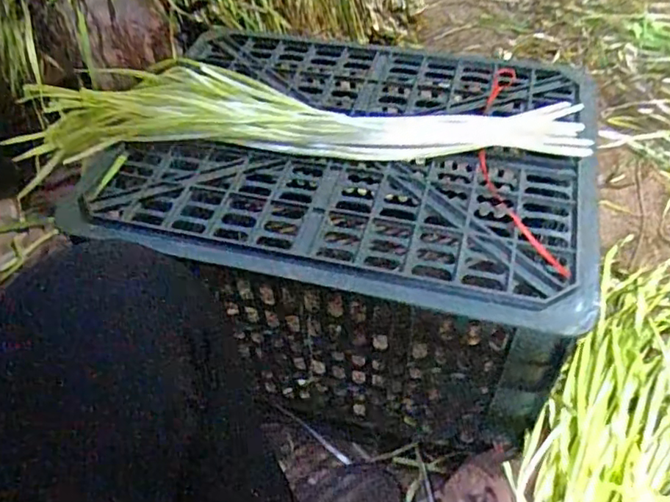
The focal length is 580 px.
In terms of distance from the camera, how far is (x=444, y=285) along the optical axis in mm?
480

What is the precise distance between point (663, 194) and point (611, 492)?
1.863 feet

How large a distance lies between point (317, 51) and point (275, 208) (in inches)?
10.86

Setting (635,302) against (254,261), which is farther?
(635,302)

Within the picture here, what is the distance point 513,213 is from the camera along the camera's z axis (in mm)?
524

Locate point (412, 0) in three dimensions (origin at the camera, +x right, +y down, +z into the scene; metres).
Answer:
(0.175, -0.565, 1.305)

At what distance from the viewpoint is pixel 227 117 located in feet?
1.999

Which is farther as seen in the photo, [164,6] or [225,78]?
[164,6]

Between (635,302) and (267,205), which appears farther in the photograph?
(635,302)

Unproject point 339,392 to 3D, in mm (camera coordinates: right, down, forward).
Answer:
(4, 156, 641)

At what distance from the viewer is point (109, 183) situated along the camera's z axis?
0.575 m

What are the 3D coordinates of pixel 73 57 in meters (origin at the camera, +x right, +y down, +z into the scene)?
(-0.382, -0.282, 0.845)

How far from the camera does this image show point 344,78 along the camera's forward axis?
27.85 inches

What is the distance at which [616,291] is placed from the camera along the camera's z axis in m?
0.822

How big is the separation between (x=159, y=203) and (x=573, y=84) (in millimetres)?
479

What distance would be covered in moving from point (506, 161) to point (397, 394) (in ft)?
0.873

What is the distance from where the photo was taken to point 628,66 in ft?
3.936

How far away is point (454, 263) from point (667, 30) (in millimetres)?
1127

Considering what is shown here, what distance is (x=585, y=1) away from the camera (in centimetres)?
137.7

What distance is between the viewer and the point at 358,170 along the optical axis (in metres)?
0.570

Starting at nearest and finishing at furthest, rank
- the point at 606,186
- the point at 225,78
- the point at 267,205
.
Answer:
the point at 267,205
the point at 225,78
the point at 606,186

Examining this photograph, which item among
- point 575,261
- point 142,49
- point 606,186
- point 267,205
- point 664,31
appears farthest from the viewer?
point 664,31

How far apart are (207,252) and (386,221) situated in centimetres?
16.4
